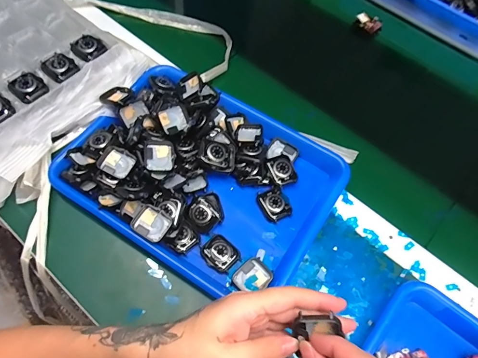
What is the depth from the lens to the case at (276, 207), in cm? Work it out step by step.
Edges: (266, 190), (281, 219)
True size across the line of sight: about 4.3 cm
Size in pixels = sqrt((281 - 266)^2 + (219 - 190)^2) = 33 px
Focal length: about 330 px
Depth = focal length * true size / size in pixels = 330 * 4.3 / 33 = 43.0 cm
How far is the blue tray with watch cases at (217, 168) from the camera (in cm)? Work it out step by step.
Edges: (103, 95), (315, 236)
True size across the line of sight: about 33.9 cm
Size in pixels = sqrt((315 - 103)^2 + (236 - 95)^2) = 255 px
Depth = focal length * true size / size in pixels = 330 * 33.9 / 255 = 43.9 cm
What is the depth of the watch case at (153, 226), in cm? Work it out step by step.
Edges: (136, 213), (166, 234)
True size across the line of sight: about 4.3 cm
Size in pixels = sqrt((166 - 136)^2 + (234 - 213)^2) = 37 px
Depth = focal length * true size / size in pixels = 330 * 4.3 / 37 = 38.4 cm
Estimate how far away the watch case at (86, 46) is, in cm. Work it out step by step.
Edges: (76, 56), (100, 39)
True size across the line of sight: about 4.2 cm
Size in pixels = sqrt((100 - 76)^2 + (56 - 39)^2) = 29 px
Depth = focal length * true size / size in pixels = 330 * 4.2 / 29 = 47.8 cm
